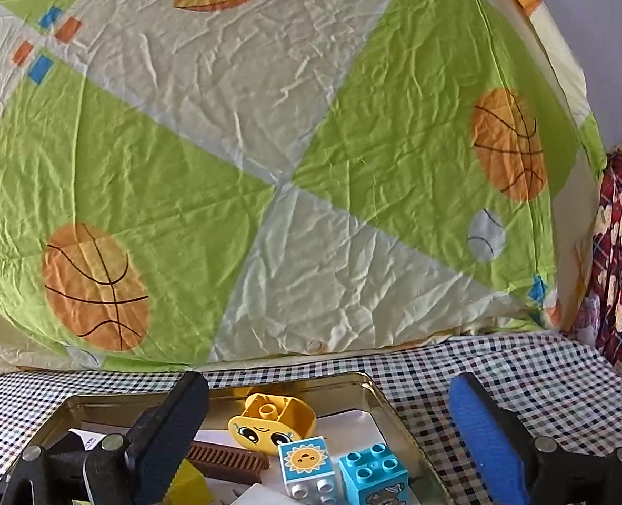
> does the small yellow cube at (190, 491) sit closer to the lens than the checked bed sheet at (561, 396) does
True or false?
true
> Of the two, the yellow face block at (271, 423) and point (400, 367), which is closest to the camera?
The yellow face block at (271, 423) sits closer.
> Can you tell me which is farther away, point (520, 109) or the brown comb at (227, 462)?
Point (520, 109) sits farther back.
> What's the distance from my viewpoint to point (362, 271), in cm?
35.9cm or so.
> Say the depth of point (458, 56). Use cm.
Maybe 34.6cm.
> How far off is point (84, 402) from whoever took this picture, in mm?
That's 226mm.
